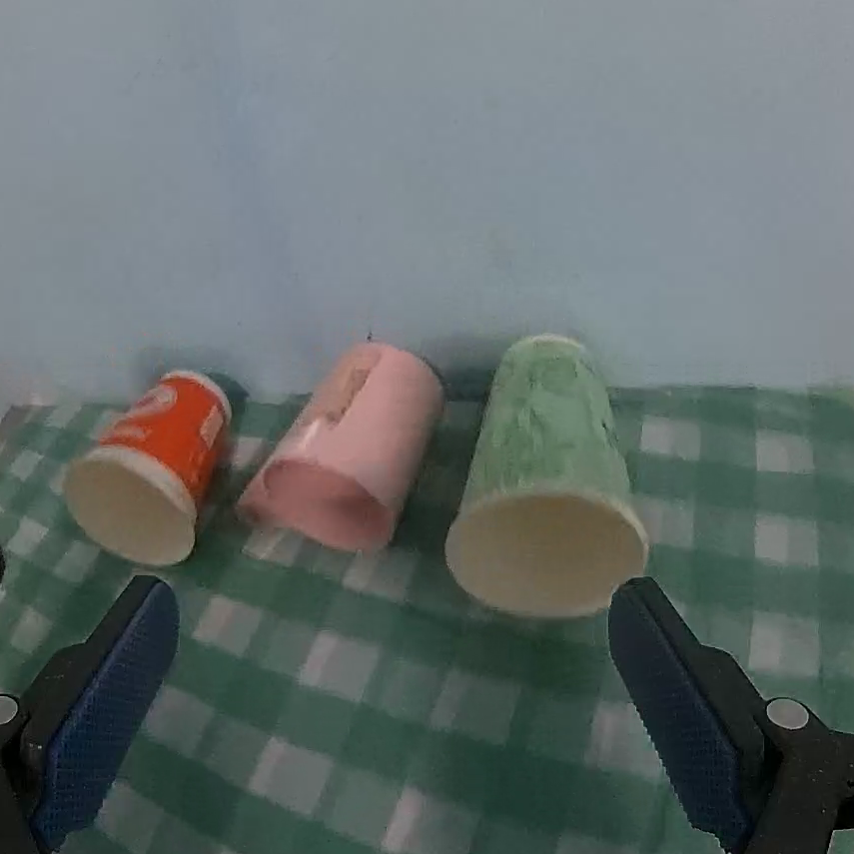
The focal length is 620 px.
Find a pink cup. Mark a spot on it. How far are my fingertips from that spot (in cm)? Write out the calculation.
Where the fingertips would meet: pixel (401, 597), depth ≈ 12.9 cm
Pink cup: pixel (346, 456), depth ≈ 28.5 cm
Forward = object depth - fingertip depth = 28.5 - 12.9 = 15.6 cm
Right of the fingertips ≈ -2.4 cm
Down from the fingertips ≈ -2.3 cm
Distance = √(forward² + right² + down²) = √(15.6² + (-2.4)² + (-2.3)²) = 16.0 cm
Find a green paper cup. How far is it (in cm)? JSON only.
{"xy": [545, 476], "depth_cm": 22.7}
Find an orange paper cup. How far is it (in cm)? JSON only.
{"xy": [151, 471], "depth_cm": 31.0}
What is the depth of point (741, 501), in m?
0.285
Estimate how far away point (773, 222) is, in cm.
25.4
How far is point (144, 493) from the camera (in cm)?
32.6
